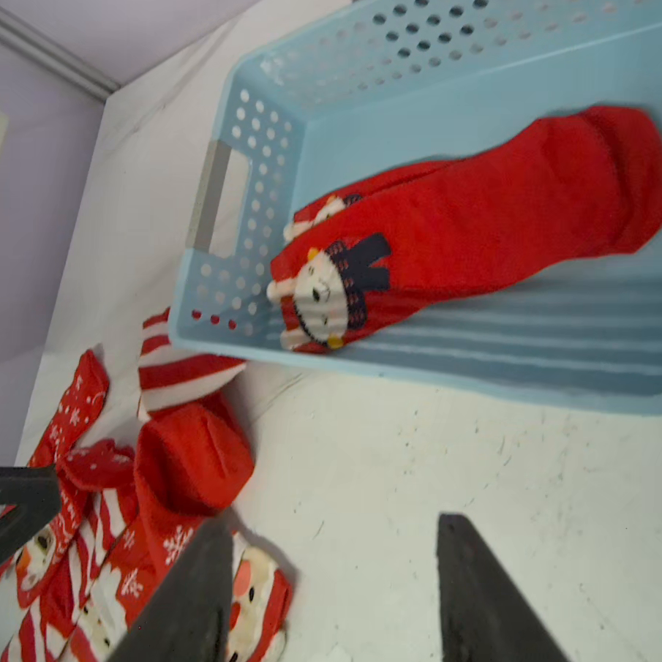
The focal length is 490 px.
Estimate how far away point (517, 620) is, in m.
0.067
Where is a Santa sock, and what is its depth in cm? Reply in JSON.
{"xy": [564, 194], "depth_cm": 27.0}
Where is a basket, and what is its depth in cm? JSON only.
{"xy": [559, 21], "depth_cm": 28.9}
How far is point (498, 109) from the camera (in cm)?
32.1
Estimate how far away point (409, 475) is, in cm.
29.1
